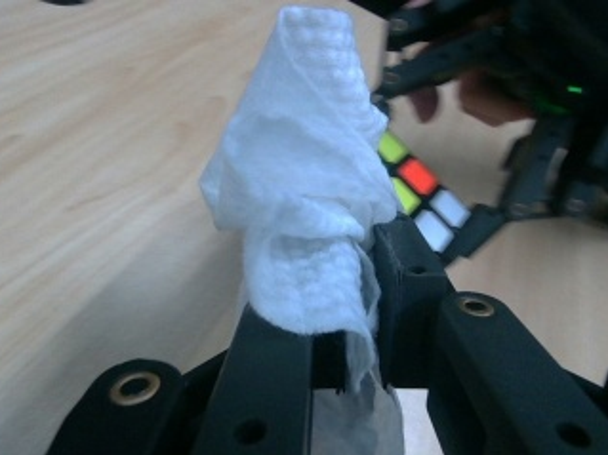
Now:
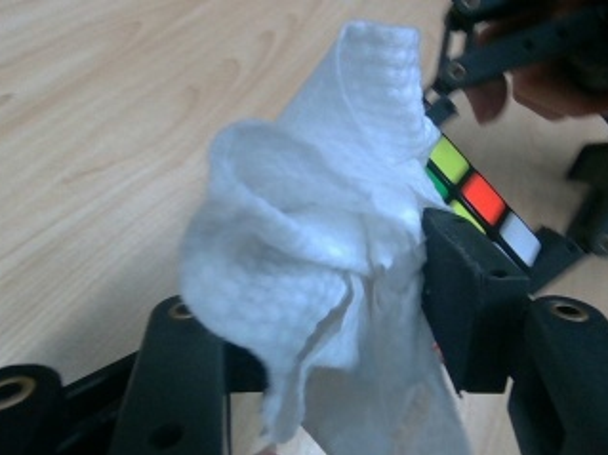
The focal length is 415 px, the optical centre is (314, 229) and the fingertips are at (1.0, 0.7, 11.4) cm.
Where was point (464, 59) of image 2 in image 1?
[398, 70]
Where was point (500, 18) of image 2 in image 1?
[427, 39]
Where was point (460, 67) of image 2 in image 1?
[396, 76]
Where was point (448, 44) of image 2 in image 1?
[386, 60]
